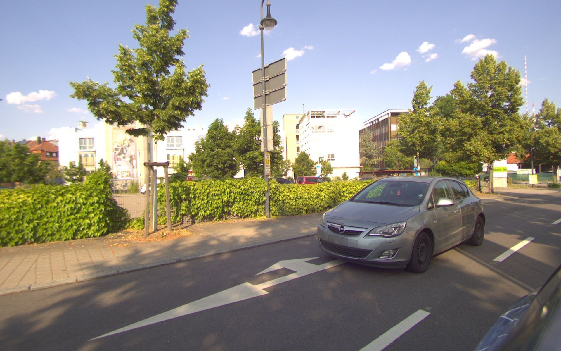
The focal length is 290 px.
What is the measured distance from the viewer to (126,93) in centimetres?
682

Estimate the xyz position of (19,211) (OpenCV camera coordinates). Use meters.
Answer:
(-4.98, 0.72, 5.61)

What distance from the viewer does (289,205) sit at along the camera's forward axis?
9.93m

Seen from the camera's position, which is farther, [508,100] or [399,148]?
[508,100]

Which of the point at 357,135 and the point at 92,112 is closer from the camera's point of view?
the point at 92,112

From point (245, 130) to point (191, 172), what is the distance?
22707 mm

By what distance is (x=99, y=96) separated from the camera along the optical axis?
560cm

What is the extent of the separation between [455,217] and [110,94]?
22.9ft

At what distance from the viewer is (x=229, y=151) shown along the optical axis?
964 inches

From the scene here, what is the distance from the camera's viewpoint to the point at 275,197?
954cm

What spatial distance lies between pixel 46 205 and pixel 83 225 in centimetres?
77

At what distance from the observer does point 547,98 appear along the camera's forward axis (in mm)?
30594

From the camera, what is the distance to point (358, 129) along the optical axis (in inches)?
2936

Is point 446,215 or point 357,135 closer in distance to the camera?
point 446,215

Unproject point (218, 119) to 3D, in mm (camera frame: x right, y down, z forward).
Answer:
(-5322, -4564, 26273)

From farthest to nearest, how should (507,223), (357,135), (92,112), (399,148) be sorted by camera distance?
(357,135)
(399,148)
(507,223)
(92,112)

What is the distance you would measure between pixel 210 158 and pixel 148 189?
1851 centimetres

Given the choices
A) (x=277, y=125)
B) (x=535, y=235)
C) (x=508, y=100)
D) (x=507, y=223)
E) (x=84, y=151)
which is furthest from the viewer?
(x=84, y=151)

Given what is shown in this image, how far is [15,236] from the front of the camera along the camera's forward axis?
558 cm

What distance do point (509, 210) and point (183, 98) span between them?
42.4ft

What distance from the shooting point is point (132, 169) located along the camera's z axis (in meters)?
59.6

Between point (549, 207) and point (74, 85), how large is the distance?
17.4 metres

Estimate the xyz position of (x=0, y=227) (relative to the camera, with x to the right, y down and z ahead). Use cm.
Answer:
(-530, 102, 556)
